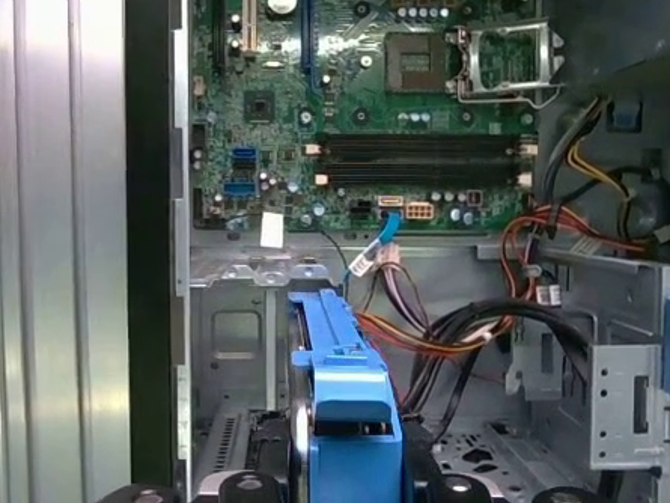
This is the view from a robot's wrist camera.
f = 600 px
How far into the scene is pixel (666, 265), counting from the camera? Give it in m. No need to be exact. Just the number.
0.30
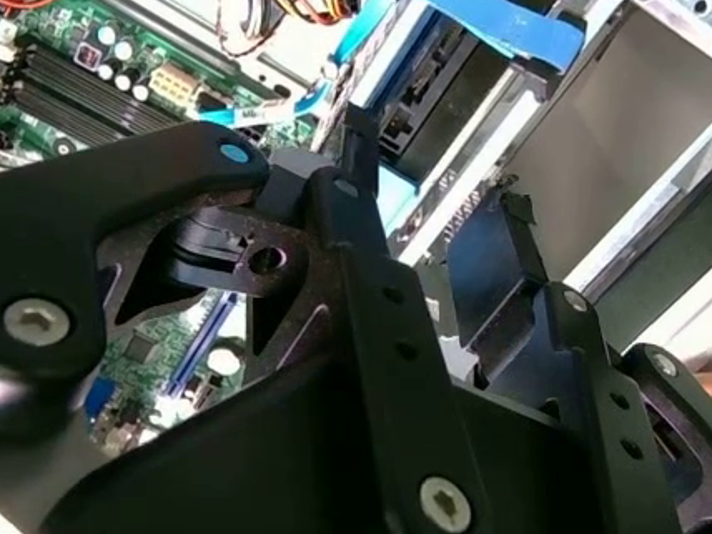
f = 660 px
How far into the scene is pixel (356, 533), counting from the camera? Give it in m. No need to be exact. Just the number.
0.07
